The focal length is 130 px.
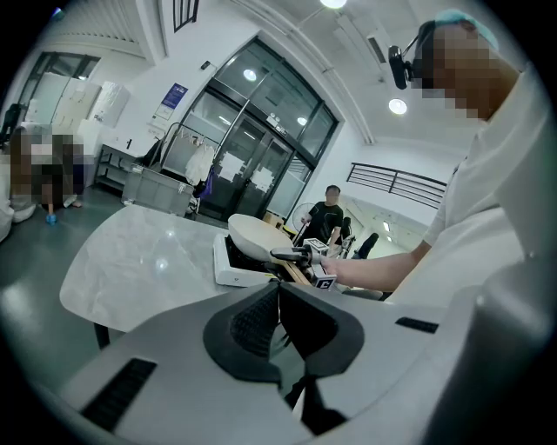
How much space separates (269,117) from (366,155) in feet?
11.78

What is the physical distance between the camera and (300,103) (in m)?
2.86

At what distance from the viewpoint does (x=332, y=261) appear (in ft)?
1.17

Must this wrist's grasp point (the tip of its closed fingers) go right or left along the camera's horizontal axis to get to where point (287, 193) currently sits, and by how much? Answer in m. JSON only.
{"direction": "right", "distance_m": 0.296}

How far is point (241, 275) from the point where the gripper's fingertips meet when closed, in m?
0.35

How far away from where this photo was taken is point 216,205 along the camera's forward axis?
2818mm

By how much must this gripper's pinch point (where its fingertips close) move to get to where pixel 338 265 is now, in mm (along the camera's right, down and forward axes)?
(165, 72, 235)

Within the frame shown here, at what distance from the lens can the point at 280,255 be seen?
0.34 m

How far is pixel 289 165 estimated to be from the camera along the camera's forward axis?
10.887 feet

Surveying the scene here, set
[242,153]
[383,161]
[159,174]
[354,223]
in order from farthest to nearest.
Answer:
[354,223]
[383,161]
[242,153]
[159,174]

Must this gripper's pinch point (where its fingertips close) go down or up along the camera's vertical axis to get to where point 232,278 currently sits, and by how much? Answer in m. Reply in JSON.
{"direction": "down", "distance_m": 0.135}

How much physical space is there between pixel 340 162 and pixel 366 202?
1542 millimetres

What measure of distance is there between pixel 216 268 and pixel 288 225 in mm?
3649

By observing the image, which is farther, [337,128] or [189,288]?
[337,128]

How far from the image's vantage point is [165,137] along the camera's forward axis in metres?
1.58

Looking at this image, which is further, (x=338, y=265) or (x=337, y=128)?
(x=337, y=128)

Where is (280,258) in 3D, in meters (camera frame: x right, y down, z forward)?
(0.009, 0.097, 0.337)

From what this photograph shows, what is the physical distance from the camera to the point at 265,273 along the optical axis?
47.4cm

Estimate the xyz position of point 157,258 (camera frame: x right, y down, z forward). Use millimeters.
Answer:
(-391, 122, 337)

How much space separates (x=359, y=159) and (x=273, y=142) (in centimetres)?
323.5

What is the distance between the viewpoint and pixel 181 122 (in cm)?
178.7

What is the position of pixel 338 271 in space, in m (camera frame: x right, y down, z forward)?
(0.174, 0.141, 0.338)

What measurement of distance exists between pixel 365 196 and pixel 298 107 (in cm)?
325.1

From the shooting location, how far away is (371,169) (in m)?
3.62

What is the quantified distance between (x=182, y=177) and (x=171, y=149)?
59.0cm

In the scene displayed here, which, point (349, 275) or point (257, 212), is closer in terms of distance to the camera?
point (349, 275)

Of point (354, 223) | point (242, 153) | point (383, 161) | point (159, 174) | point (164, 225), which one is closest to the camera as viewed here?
point (164, 225)
